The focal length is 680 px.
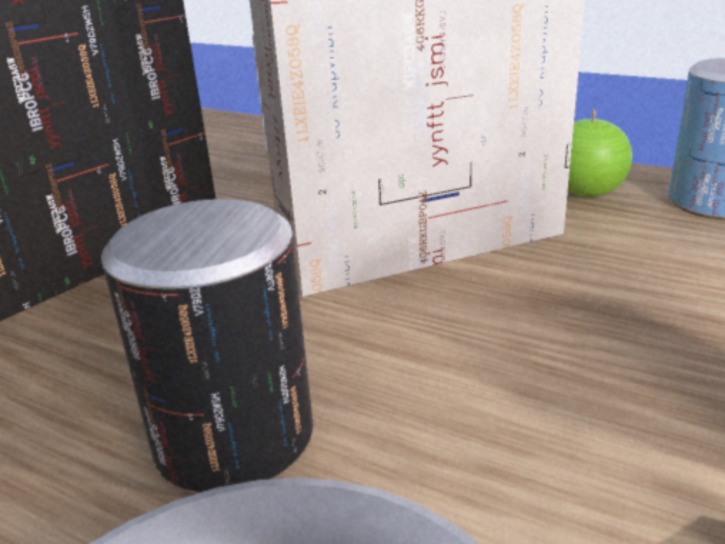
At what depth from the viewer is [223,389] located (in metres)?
0.268

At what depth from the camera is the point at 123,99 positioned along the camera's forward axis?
0.456 meters

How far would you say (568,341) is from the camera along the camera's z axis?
0.381 meters

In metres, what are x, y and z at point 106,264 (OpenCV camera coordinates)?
(-0.096, -0.003, 0.261)

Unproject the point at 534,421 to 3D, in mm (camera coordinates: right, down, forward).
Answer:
(83, 72, 325)

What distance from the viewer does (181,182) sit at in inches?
20.15

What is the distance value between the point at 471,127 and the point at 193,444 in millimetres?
261

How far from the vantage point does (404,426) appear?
0.329m

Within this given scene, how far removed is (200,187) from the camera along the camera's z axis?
0.527m

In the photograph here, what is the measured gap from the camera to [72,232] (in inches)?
17.93

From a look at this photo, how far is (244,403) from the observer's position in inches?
10.82

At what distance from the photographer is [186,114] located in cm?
49.8

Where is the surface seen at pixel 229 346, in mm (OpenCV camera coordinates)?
(-50, 28, 261)

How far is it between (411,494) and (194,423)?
0.314 ft
